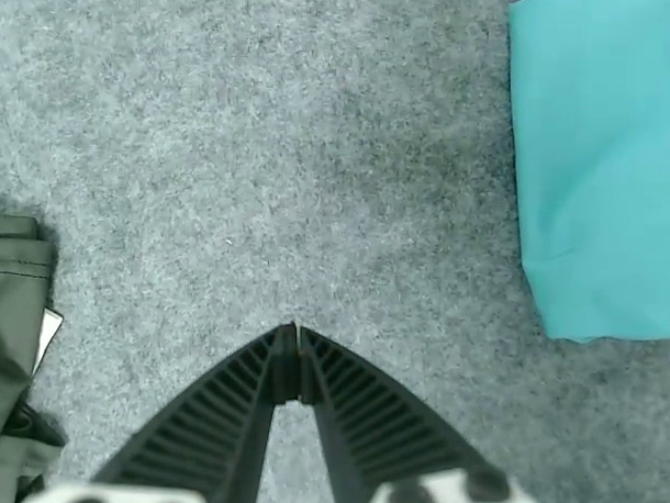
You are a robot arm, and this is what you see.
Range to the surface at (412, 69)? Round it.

roughly 0.24 metres

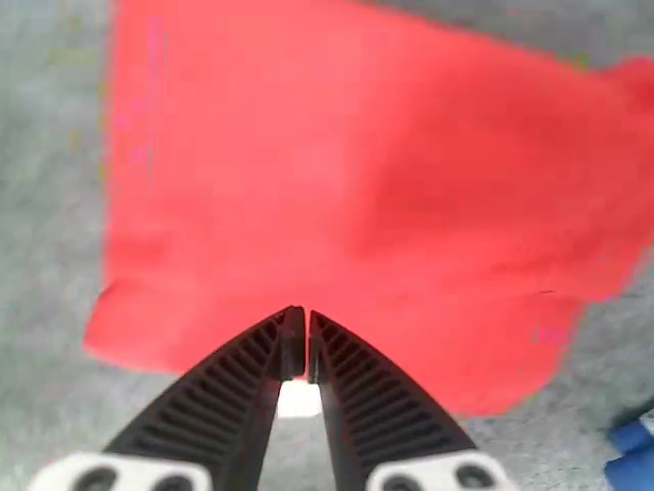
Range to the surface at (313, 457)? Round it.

roughly 0.25 metres

